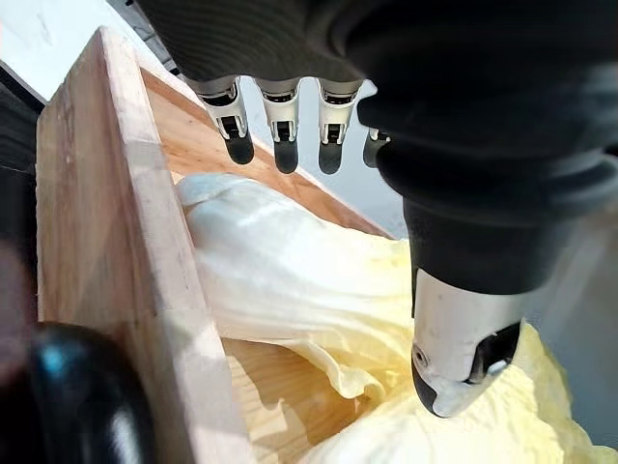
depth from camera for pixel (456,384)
3.6 inches.

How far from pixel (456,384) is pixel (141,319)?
4.1 inches.

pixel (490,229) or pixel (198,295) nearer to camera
Pixel (490,229).

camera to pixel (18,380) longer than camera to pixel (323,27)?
Yep.

